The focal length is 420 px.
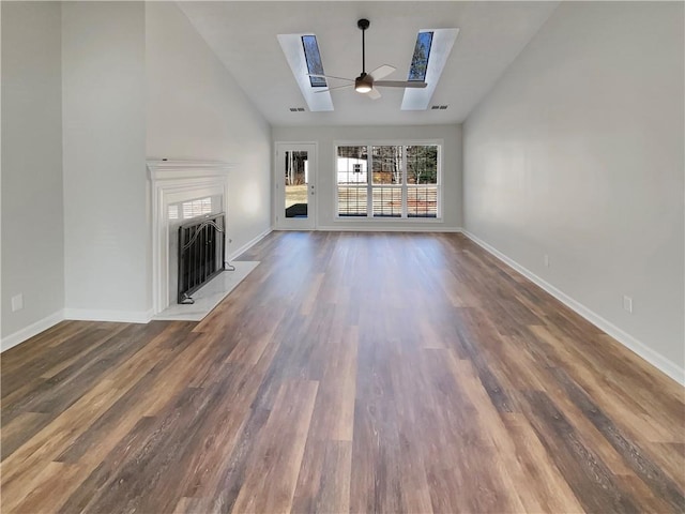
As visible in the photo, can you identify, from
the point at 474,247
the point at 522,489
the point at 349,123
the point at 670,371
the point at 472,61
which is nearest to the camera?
the point at 522,489

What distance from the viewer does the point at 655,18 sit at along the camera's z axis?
266 centimetres

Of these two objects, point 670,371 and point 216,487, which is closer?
point 216,487

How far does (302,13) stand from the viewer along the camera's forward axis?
15.1ft

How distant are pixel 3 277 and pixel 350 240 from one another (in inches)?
231

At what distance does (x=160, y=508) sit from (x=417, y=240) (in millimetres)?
7170

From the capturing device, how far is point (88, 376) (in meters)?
2.48

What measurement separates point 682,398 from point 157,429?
268cm

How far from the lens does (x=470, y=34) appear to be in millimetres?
5109

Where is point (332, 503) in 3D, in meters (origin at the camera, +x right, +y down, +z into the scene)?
(-0.04, 0.88, 1.50)

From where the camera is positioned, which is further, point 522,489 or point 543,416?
point 543,416

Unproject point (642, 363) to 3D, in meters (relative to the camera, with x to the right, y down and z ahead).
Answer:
(1.91, 0.68, 2.66)

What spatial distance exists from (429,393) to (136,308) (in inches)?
97.9

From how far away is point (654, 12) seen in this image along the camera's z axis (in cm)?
267

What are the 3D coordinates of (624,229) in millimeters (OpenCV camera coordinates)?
(2037, -197, 3016)

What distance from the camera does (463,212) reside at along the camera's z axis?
30.4 feet

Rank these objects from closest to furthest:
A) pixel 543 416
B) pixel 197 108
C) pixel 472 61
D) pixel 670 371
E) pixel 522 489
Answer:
pixel 522 489, pixel 543 416, pixel 670 371, pixel 197 108, pixel 472 61

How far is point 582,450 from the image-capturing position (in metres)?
1.79

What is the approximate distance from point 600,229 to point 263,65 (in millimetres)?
4864

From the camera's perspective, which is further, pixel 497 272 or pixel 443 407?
pixel 497 272

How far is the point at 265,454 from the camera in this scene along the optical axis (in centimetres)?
177

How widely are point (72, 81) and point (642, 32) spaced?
13.7ft

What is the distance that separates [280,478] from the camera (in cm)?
163
